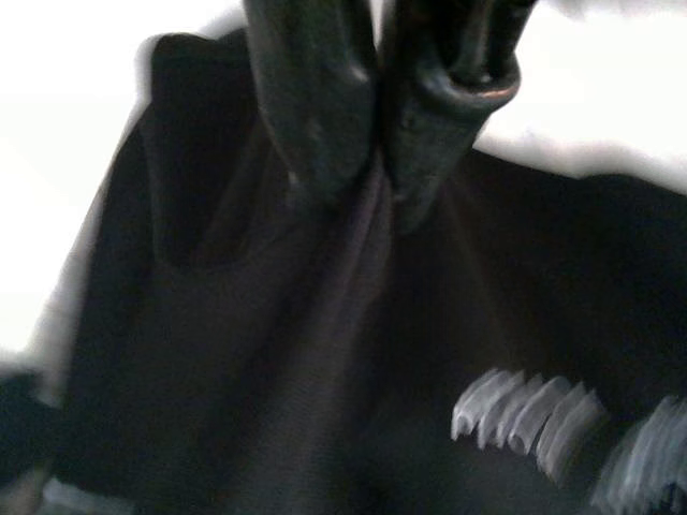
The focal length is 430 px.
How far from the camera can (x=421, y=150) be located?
6.5 cm

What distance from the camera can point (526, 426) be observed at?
6.43 inches

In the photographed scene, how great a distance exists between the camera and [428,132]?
0.062 m

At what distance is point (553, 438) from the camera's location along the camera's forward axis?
0.168 m

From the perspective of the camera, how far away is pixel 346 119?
0.062 meters

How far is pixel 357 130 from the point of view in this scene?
2.50 inches

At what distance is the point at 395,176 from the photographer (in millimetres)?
71

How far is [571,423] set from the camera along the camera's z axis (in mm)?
179
